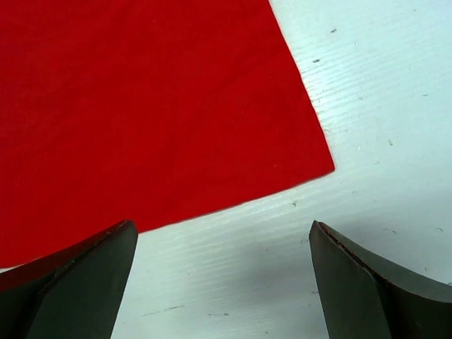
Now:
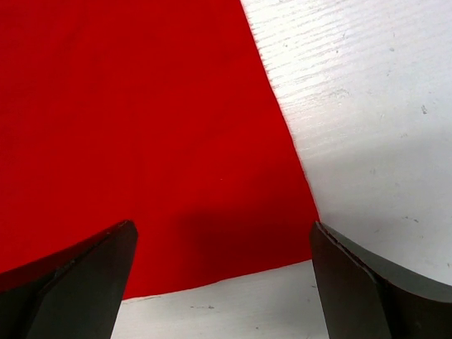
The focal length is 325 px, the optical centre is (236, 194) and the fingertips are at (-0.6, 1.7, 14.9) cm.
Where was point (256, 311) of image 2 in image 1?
[265, 316]
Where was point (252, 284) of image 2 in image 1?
[261, 292]
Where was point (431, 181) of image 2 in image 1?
[403, 198]
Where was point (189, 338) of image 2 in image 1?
out of view
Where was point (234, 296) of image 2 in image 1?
[246, 303]
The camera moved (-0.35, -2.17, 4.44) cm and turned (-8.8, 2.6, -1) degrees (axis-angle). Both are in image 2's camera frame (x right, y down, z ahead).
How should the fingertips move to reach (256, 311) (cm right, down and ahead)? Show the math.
Same point in image 1: (265, 316)
Lens distortion: small
Without the rotation = (265, 316) rotated by (8.8, -2.6, 1) degrees = (248, 262)
Shift in y = 262 - 311 = -49 px
Pixels from centre = 262 - 194 = 68 px
Depth = (focal length × move down - pixels from centre × move ahead) / shift = (325 × (-2.17) - 68 × 4.44) / (-49) = (-705.25 - 301.92) / (-49) = -1007.17 / (-49) = 20.6 cm
Right of the camera = (x - centre x) × depth / focal length = (256 - 236) × 20.6 / 325 = 1.3 cm
Down from the camera = (y - centre y) × depth / focal length = (311 - 194) × 20.6 / 325 = 7.4 cm
Offset = (right, down, depth) - fingertips = (1.3, 7.4, 20.6) - (-0.6, 1.7, 14.9) = (1.9, 5.7, 5.7) cm
Would the fingertips close on that exact spot? no
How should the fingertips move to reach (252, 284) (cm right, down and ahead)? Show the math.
Same point in image 1: (261, 292)
Lens distortion: small
Without the rotation = (261, 292) rotated by (8.8, -2.6, 1) degrees = (244, 240)
Shift in y = 240 - 284 = -44 px
Pixels from centre = 240 - 194 = 46 px
Depth = (focal length × move down - pixels from centre × move ahead) / shift = (325 × (-2.17) - 46 × 4.44) / (-44) = (-705.25 - 204.24) / (-44) = -909.49 / (-44) = 20.7 cm
Right of the camera = (x - centre x) × depth / focal length = (252 - 236) × 20.7 / 325 = 1.0 cm
Down from the camera = (y - centre y) × depth / focal length = (284 - 194) × 20.7 / 325 = 5.7 cm
Offset = (right, down, depth) - fingertips = (1.0, 5.7, 20.7) - (-0.6, 1.7, 14.9) = (1.6, 4.0, 5.8) cm
Would the fingertips close on that exact spot? no
